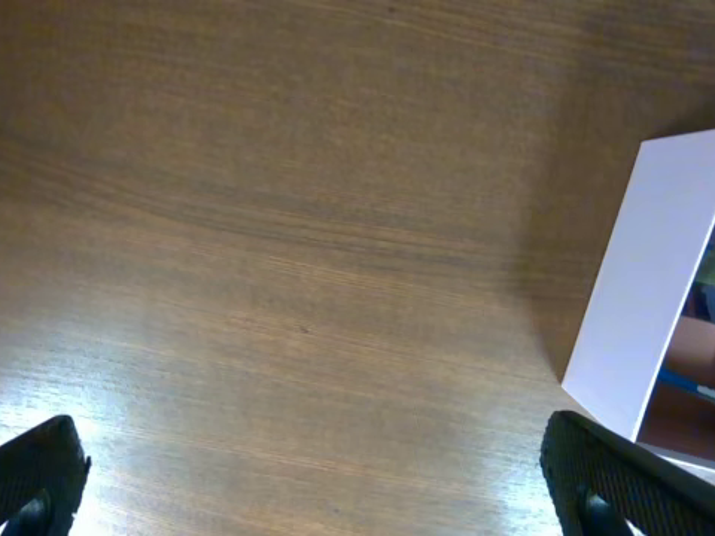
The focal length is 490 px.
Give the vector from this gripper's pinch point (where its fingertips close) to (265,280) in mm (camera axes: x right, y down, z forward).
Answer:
(-63, -24, 277)

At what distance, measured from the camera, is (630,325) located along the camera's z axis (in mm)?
319

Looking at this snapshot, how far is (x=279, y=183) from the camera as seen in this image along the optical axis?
0.361 metres

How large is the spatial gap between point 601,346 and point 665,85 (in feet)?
0.615

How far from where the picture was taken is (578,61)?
350 mm

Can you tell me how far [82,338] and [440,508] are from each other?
325 millimetres

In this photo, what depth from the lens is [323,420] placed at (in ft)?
1.278

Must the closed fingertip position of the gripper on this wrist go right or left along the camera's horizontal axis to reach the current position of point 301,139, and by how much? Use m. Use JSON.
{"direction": "left", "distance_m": 0.033}

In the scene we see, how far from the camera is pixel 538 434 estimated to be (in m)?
0.391

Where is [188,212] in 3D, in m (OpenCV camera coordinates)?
(-0.131, -0.043, 0.364)

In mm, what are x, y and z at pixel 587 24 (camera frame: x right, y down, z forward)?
(158, -169, 346)

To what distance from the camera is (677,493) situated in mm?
66

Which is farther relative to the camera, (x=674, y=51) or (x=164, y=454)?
(x=164, y=454)

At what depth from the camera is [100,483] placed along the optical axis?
0.398 meters

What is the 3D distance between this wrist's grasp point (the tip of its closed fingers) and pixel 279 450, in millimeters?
325

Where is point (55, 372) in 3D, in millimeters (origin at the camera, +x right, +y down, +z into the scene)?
(-252, 88, 383)

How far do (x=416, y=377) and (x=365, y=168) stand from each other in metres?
0.166

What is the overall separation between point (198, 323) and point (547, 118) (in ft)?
0.994

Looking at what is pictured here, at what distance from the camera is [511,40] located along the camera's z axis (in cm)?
34.7

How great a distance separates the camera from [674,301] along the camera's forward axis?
28.6cm

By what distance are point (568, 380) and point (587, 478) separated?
322mm

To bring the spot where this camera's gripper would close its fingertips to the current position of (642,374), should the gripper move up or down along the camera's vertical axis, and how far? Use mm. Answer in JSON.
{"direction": "down", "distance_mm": 28}

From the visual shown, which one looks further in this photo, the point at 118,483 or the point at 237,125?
the point at 118,483

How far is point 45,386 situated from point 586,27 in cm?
49.9
